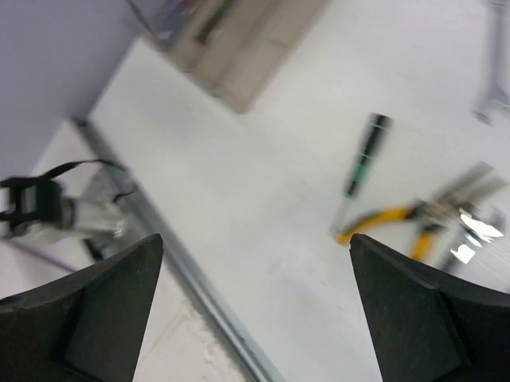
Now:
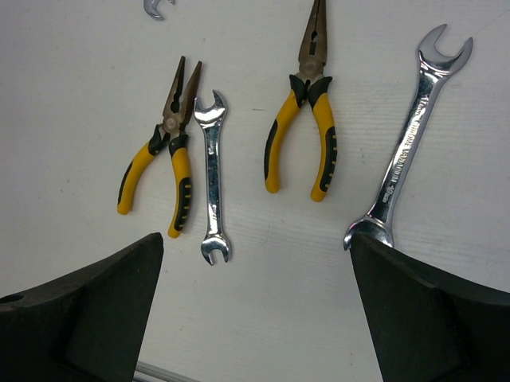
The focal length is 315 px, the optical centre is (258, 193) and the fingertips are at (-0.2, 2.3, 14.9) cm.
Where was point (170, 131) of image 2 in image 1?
[431, 214]
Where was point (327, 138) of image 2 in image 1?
out of view
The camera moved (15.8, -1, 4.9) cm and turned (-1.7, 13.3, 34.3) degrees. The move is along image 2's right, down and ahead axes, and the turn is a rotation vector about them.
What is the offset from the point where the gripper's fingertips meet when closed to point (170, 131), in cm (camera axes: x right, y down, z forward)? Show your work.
Same point in image 1: (431, 214)
Lens distortion: small
Without the rotation = (431, 214) rotated by (1.7, -13.3, -34.3) degrees = (330, 131)
Parallax in x = 330 − 170 = 160 px
Pixels from centre = 330 − 258 = 72 px
Depth = (focal length × move right − pixels from centre × move ahead) ÷ parallax = (315 × 15.8 − 72 × 4.9) ÷ 160 = (4977 − 352.8) ÷ 160 = 4624.2 ÷ 160 = 28.9 cm
Right of the camera = (x − centre x) × depth ÷ focal length = (170 − 258) × 28.9 ÷ 315 = -8.1 cm
Down from the camera = (y − centre y) × depth ÷ focal length = (131 − 193) × 28.9 ÷ 315 = -5.7 cm
From the fingertips = (right, down, depth) − fingertips = (-8.1, -5.7, 28.9) − (-0.2, 2.3, 14.9) = (-7.9, -8.0, 14.0) cm
If I closed now, would that point be between the fingertips? no
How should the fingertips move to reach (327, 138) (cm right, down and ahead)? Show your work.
Same point in image 1: out of view, so can't triangulate
Estimated depth ≈ 24.0 cm
Right of the camera = (x − centre x) × depth ÷ focal length = (327 − 258) × 24.0 ÷ 315 = 5.3 cm
Down from the camera = (y − centre y) × depth ÷ focal length = (138 − 193) × 24.0 ÷ 315 = -4.2 cm
From the fingertips = (right, down, depth) − fingertips = (5.3, -4.2, 24.0) − (-0.2, 2.3, 14.9) = (5.5, -6.5, 9.1) cm
If I closed now, would that point be between the fingertips? no
